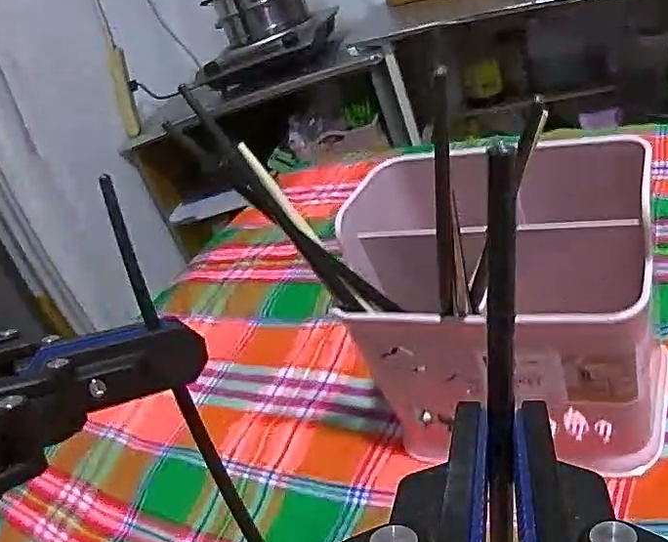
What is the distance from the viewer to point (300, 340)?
0.46 meters

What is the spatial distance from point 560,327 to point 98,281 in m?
1.45

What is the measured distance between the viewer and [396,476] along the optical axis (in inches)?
12.84

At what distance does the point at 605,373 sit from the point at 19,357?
22.8 centimetres

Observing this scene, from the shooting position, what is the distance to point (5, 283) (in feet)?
6.14

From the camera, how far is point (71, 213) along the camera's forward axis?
54.89 inches

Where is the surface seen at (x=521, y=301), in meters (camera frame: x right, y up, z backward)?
(0.091, -0.015, -0.283)

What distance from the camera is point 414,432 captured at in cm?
32.8

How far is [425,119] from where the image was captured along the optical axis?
159.8 centimetres

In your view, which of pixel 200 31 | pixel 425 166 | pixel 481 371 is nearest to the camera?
pixel 481 371

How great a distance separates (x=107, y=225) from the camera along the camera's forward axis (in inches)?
59.05

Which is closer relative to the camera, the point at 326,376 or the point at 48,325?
the point at 326,376

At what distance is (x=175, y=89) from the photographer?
5.845ft

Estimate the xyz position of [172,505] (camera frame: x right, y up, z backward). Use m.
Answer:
(-0.116, -0.153, -0.376)

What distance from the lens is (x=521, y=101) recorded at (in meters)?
1.59

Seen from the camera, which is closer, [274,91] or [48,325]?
[274,91]

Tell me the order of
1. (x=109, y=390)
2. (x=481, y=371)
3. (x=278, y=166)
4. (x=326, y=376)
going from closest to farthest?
(x=109, y=390) → (x=481, y=371) → (x=326, y=376) → (x=278, y=166)

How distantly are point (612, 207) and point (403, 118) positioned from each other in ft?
3.79

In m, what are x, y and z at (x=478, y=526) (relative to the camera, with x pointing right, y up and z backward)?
(0.020, -0.039, -0.083)

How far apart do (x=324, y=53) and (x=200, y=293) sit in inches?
40.23

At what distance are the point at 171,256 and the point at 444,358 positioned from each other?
154.4 centimetres

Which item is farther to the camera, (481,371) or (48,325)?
(48,325)

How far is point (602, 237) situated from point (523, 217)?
62mm
